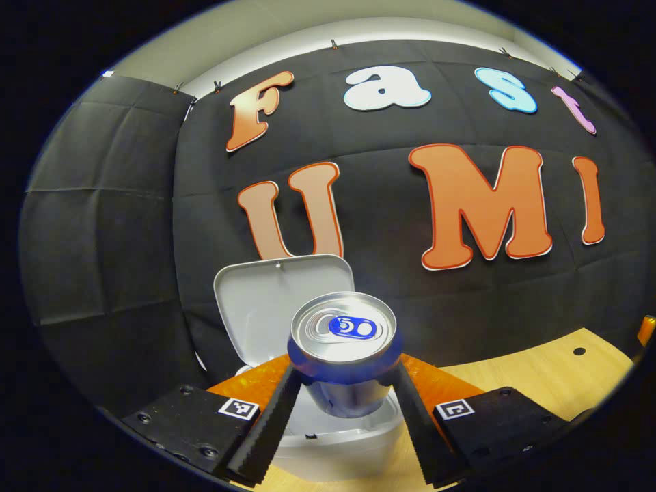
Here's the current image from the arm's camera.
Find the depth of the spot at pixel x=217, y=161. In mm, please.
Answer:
around 698mm
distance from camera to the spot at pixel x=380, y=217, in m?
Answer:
around 0.517m
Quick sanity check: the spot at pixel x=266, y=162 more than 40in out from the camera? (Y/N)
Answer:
N
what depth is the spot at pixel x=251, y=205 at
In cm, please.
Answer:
around 64.1cm
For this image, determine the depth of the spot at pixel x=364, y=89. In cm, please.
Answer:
around 49.6cm
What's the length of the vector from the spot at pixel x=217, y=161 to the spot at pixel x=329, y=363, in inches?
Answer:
around 33.6in
